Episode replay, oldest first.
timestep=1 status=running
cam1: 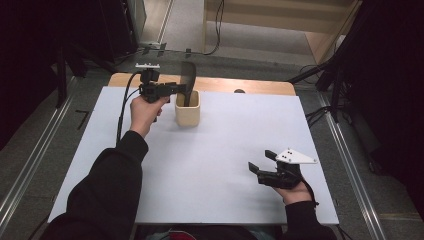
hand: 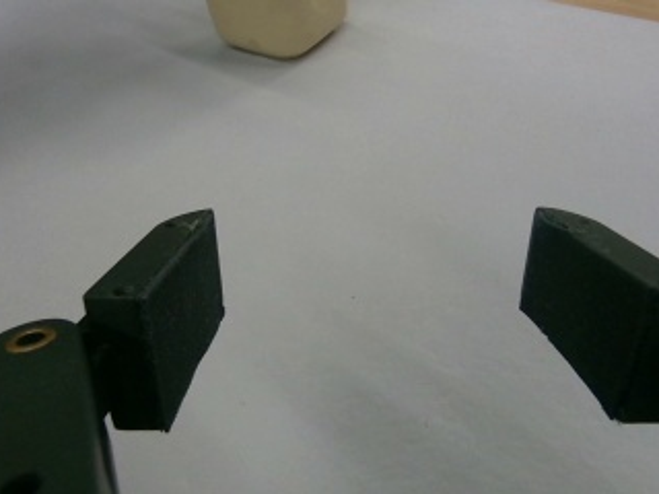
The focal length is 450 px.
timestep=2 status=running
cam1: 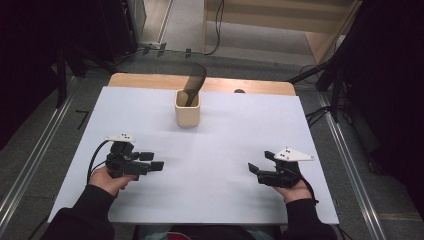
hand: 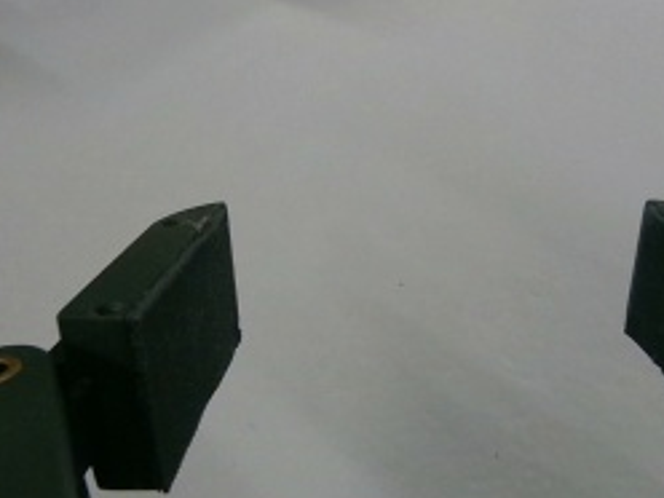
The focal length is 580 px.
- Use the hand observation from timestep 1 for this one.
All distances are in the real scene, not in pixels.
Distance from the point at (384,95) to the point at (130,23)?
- They're about 25.4 centimetres apart.
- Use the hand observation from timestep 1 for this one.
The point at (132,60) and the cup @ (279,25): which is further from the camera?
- I think the point at (132,60).
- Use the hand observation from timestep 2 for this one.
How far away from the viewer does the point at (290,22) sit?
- 27.7 centimetres or so.
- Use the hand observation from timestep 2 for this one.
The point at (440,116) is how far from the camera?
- 22.3 centimetres or so.
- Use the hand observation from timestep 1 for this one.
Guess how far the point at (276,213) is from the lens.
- That's 22.4 centimetres.
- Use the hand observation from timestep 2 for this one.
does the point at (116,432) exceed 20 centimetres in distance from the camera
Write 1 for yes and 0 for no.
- 0
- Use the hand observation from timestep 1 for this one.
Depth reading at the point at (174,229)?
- Depth: 9.4 centimetres.
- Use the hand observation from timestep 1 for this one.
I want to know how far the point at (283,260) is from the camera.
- About 20.5 centimetres from the camera.
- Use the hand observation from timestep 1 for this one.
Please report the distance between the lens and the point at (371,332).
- 17.6 centimetres.
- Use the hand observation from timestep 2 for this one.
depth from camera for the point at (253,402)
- It's roughly 16.6 centimetres from the lens.
